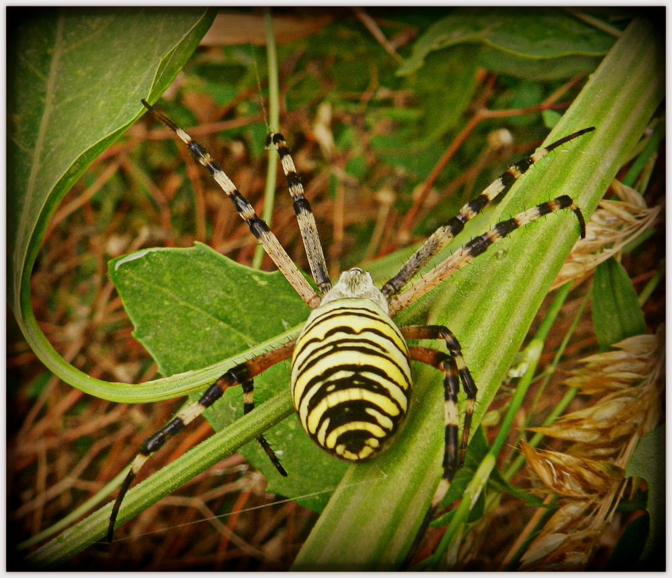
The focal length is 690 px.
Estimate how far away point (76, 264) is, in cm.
8.6
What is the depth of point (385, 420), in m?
0.051
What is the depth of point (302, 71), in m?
0.078
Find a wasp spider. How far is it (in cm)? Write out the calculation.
Pixel: (356, 332)
Edge pixels: (107, 537), (591, 127)
Span in the image = √((591 − 107)² + (537 − 127)²) = 634 px
Real span ≈ 5.1 cm
Distance from the camera = focal length × real span / span in the image = 690 × 5.1 / 634 = 5.6 cm
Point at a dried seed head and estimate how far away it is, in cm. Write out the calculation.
Pixel: (609, 232)
Edge pixels: (554, 288), (642, 197)
Span in the image = √((642 − 554)² + (288 − 197)²) = 127 px
Real span ≈ 1.1 cm
Distance from the camera = focal length × real span / span in the image = 690 × 1.1 / 127 = 6.0 cm
